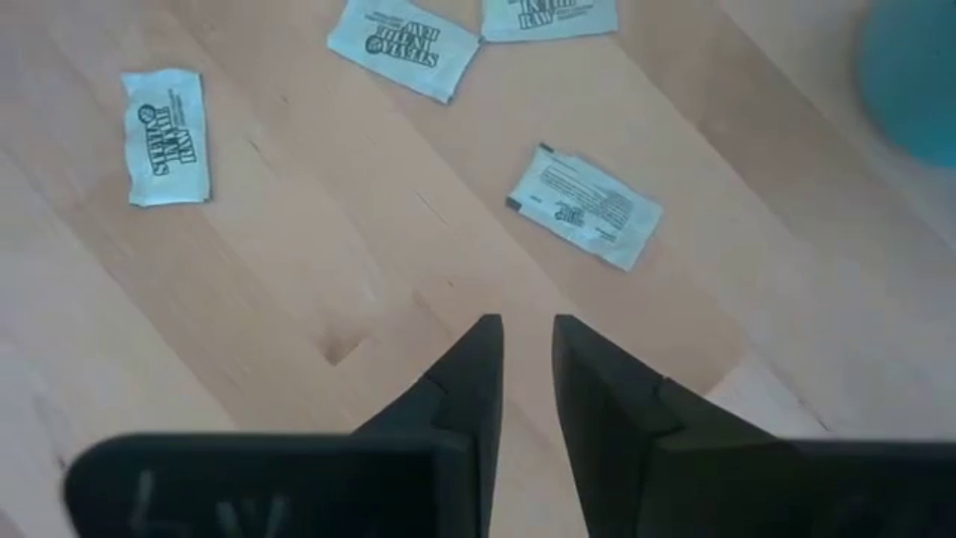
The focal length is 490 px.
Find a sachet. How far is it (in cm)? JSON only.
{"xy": [586, 206], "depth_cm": 21.1}
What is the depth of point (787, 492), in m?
0.04
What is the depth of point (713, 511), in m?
0.05
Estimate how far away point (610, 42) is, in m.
0.22
